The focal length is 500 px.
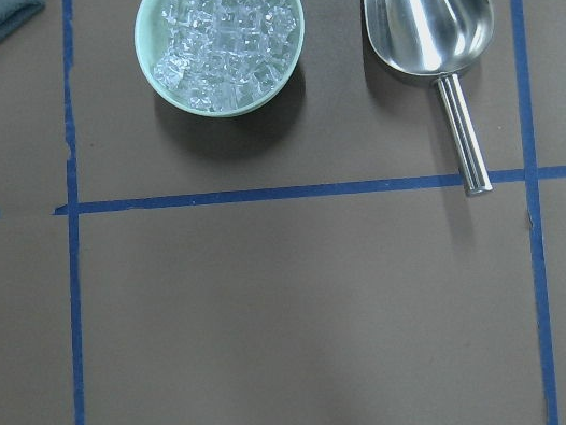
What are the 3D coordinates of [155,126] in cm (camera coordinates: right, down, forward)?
(-11.5, -7.8, 45.1)

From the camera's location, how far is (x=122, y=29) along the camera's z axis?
46.1 cm

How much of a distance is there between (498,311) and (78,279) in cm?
36.6

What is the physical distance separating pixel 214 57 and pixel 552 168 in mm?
294

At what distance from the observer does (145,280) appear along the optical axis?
44.1 centimetres

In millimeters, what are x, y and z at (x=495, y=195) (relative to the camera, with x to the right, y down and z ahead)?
(178, -14, 417)

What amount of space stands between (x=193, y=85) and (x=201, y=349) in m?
0.224

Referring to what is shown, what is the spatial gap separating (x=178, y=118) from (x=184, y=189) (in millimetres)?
65

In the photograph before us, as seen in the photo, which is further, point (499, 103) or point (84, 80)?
point (84, 80)

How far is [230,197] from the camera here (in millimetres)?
439

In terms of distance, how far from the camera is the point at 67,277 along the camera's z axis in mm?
449

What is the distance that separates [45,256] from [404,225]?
32.2 centimetres

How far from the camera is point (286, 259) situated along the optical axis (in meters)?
0.430

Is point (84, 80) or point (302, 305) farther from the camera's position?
point (84, 80)

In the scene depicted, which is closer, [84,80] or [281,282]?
[281,282]

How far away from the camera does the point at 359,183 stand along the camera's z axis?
429 mm

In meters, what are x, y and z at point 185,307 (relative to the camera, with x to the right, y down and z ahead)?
(-0.086, 0.083, 0.436)

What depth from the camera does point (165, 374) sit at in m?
0.433

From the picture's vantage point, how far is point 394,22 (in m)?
0.410

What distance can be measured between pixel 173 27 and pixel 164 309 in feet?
0.787

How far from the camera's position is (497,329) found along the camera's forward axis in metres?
0.408
